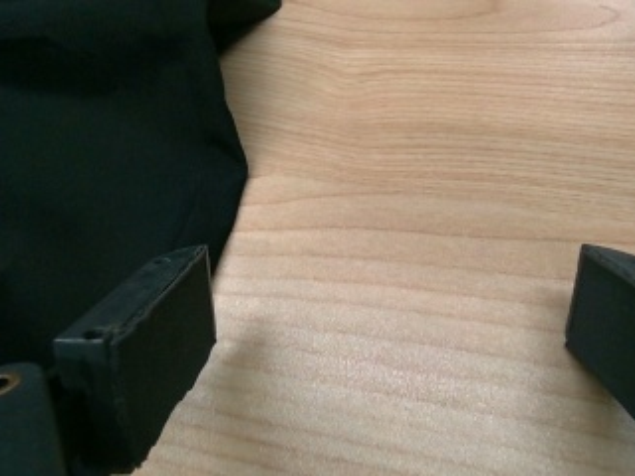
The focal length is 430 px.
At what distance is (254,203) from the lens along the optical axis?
0.143m

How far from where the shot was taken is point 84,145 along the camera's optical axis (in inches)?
5.87

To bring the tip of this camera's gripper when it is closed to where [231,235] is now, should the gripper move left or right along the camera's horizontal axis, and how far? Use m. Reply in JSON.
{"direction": "left", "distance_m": 0.045}

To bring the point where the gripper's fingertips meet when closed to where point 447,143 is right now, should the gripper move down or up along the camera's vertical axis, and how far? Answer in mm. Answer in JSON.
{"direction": "up", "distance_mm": 40}

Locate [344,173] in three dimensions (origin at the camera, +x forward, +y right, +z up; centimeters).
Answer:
(14.3, 0.9, 2.1)

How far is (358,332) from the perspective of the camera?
0.383 ft

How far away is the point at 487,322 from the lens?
0.368 feet

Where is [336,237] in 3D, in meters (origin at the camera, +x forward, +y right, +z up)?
(0.132, 0.006, 0.000)

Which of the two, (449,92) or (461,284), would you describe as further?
(449,92)

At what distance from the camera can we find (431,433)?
10.2cm

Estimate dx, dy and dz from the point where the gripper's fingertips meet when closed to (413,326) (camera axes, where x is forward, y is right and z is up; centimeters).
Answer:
(0.4, 0.8, -1.5)

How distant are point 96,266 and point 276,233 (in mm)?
52

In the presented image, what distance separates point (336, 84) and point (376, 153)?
0.123 feet

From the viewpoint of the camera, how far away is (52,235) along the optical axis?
13.4 centimetres

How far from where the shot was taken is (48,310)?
117 mm

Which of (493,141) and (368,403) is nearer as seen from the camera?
(368,403)

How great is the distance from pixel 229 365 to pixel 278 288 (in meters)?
0.025

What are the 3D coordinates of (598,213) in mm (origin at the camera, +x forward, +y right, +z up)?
(122, 84, 7)

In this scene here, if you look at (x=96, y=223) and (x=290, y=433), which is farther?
(x=96, y=223)

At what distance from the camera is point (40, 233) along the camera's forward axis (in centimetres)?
13.8

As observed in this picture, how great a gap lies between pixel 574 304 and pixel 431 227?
0.161 feet

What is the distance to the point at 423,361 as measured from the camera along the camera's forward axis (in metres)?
0.110

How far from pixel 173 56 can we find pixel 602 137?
14.9 cm

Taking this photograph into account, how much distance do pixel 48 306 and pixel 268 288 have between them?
0.186ft

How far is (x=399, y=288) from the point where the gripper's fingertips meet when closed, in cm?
1.2
